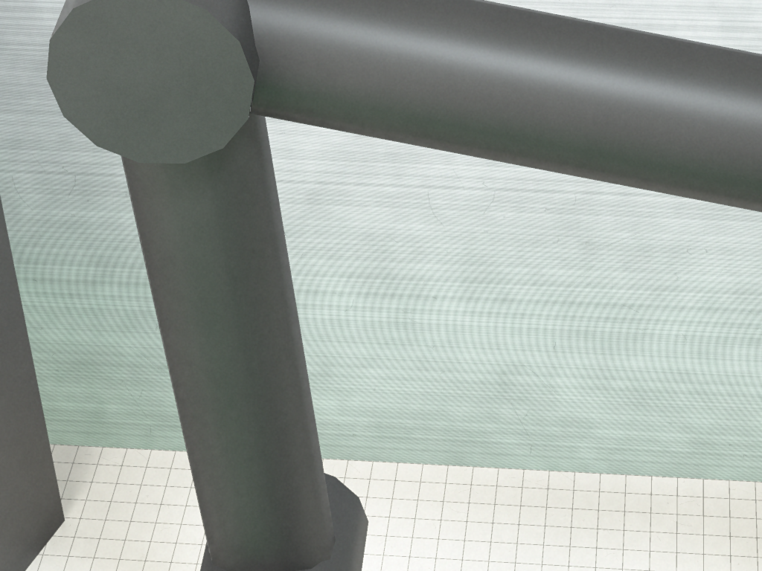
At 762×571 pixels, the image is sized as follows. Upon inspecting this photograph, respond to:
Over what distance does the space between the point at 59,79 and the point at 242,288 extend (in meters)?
0.172

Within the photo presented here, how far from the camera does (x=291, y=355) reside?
3.937 feet

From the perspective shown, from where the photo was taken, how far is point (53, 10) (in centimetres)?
167.0

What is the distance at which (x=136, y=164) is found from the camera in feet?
3.611

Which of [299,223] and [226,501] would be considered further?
[299,223]

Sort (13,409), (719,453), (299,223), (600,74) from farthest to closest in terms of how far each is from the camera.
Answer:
1. (719,453)
2. (299,223)
3. (13,409)
4. (600,74)

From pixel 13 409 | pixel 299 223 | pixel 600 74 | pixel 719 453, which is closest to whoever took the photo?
pixel 600 74

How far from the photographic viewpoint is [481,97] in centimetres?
104.3

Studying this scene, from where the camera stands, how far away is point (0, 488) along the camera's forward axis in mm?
1554

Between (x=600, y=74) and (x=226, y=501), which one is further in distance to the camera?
(x=226, y=501)

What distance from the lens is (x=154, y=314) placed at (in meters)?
1.868

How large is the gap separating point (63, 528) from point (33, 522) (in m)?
0.045

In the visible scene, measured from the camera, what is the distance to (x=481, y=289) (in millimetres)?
1805

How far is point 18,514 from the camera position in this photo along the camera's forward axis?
5.216 feet

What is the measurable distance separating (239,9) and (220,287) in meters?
0.179

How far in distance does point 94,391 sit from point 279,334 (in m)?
0.789

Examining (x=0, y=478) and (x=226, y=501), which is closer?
(x=226, y=501)

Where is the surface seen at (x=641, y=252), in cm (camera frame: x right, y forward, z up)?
(22.2, 175.8, 2.8)

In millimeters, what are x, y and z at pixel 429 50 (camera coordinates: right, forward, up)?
(25, 1040, 118)

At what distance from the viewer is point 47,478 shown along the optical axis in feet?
5.308

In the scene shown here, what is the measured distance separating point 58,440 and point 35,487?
38.6 cm

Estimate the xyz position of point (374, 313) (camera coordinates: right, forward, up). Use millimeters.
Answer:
(-6, 1837, -25)

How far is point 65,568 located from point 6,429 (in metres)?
0.144
